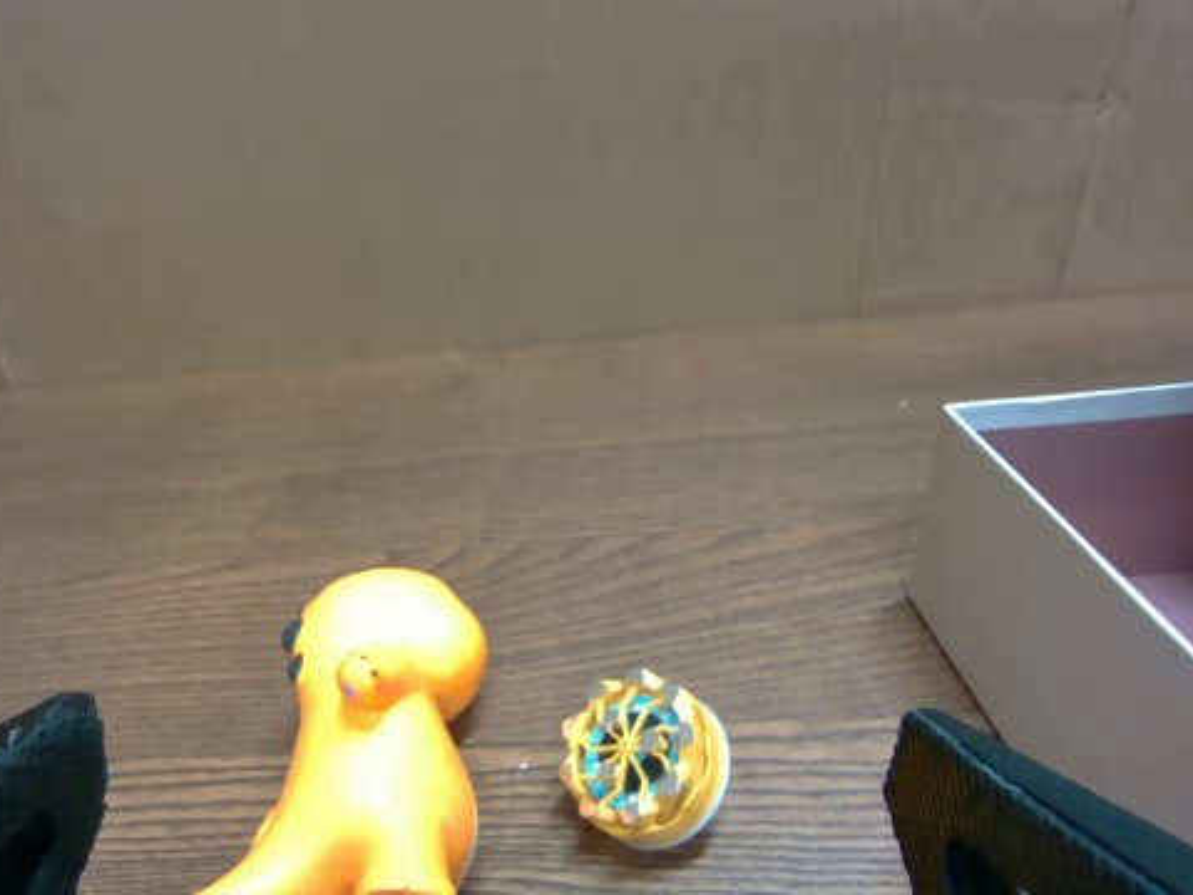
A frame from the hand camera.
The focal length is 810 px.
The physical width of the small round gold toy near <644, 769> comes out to 2.0 inches.
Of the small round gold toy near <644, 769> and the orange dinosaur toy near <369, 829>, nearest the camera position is the orange dinosaur toy.
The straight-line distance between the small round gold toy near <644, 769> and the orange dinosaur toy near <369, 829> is 3.5 inches.
